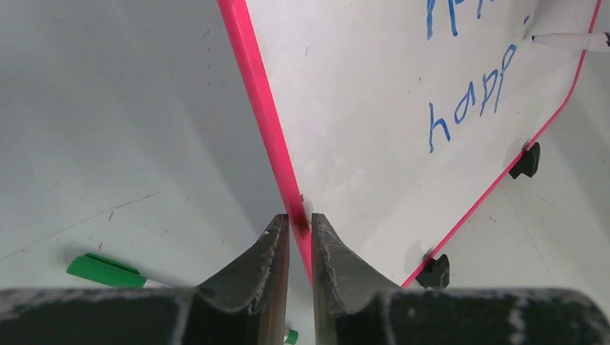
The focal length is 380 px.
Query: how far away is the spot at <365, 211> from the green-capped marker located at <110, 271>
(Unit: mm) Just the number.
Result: 171
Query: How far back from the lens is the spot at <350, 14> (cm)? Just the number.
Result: 13.1
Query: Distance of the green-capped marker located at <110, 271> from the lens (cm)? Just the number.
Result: 23.9
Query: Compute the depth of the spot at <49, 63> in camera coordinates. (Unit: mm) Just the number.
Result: 268
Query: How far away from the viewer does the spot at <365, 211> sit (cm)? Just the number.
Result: 18.6
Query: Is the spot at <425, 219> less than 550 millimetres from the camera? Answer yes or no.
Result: yes
